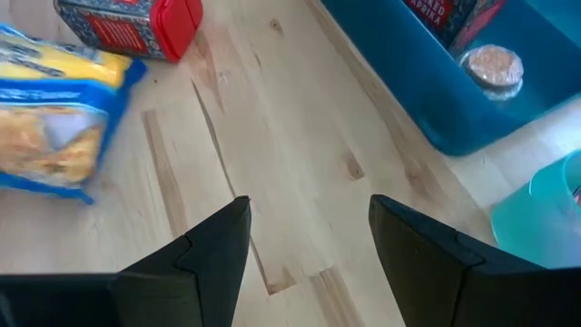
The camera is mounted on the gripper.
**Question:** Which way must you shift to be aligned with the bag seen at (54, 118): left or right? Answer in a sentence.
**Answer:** To line up with the bag seen at (54, 118), the gripper must shift left.

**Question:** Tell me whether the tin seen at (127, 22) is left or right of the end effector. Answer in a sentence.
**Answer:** In this image, the tin seen at (127, 22) sits on the gripper's left.

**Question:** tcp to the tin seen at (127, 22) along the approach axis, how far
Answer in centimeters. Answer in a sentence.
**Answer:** The forward distance from the fingertips along the gripper's axis to the tin seen at (127, 22) is 13.1 centimeters.

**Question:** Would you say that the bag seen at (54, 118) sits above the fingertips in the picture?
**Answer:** Yes.

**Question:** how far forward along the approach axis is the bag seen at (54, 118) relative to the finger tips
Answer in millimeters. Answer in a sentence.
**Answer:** Ignoring sideways offset, the bag seen at (54, 118) is ahead of the fingertips along the gripper's pointing direction by 83 millimeters.

